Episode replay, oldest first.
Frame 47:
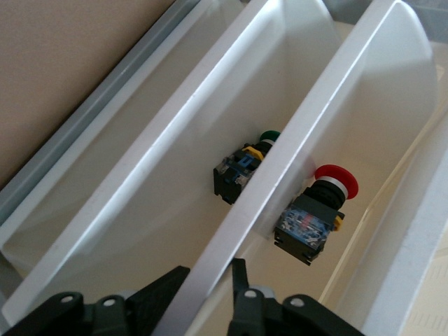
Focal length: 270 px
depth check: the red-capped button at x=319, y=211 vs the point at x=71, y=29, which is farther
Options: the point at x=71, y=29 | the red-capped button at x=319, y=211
the red-capped button at x=319, y=211
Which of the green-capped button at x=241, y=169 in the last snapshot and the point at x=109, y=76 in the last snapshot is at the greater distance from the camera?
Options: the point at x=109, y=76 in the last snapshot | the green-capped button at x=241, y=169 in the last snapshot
the green-capped button at x=241, y=169 in the last snapshot
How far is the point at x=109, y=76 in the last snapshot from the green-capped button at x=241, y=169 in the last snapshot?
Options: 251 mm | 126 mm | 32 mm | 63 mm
126 mm
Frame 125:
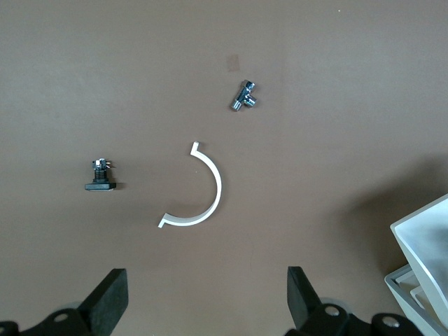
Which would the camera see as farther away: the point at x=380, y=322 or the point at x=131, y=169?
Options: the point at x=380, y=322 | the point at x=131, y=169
the point at x=131, y=169
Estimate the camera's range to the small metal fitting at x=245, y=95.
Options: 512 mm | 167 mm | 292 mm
512 mm
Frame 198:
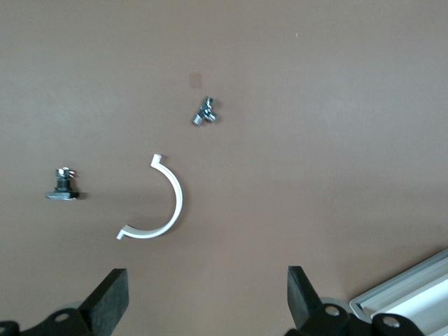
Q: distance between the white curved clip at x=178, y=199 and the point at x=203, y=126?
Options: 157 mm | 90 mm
157 mm
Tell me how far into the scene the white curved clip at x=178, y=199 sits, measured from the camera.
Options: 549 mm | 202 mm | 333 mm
549 mm
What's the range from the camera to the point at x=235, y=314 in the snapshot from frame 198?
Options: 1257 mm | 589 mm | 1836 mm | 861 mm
589 mm
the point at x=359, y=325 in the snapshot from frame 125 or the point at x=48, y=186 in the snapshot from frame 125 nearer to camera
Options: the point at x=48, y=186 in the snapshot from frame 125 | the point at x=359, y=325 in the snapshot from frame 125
the point at x=359, y=325 in the snapshot from frame 125
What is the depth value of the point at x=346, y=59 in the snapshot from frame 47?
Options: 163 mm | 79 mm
163 mm
